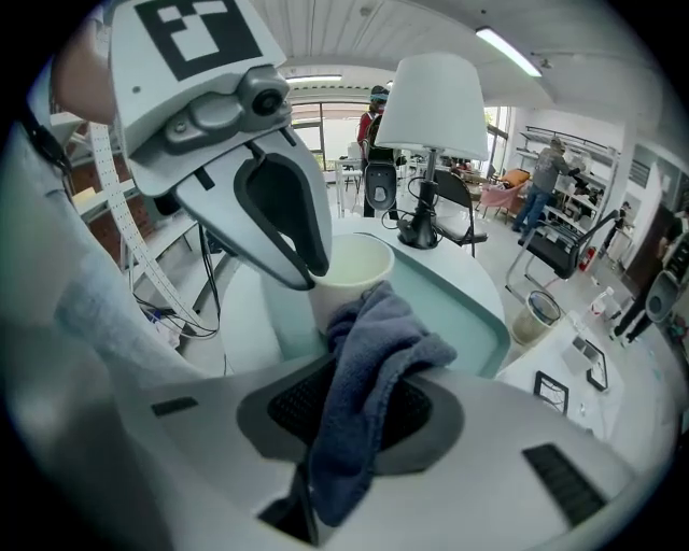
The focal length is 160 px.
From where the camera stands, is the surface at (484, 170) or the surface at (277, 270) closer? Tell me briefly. the surface at (277, 270)
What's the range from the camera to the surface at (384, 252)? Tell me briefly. About 14.8 centimeters from the camera.
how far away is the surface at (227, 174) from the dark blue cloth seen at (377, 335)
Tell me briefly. I get 12.1 centimeters.
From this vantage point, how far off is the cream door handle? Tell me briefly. I'd need a view that shows the cream door handle, and this one doesn't.
